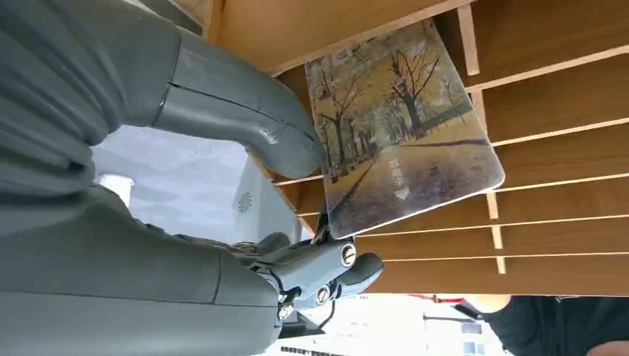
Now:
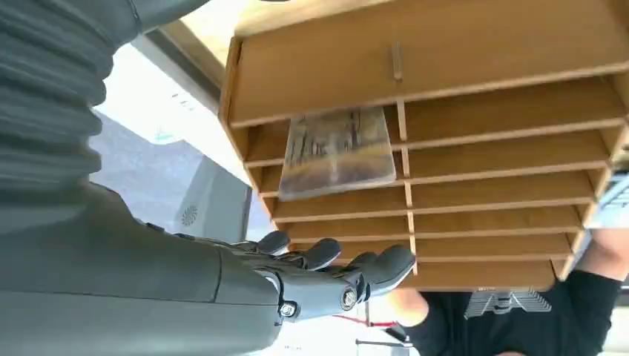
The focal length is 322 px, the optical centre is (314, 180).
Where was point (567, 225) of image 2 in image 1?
out of view
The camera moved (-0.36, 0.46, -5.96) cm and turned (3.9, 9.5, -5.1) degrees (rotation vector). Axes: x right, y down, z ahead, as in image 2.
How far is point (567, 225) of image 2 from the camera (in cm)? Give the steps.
In image 1: out of view, so can't triangulate
Depth by eye: about 19.2 cm
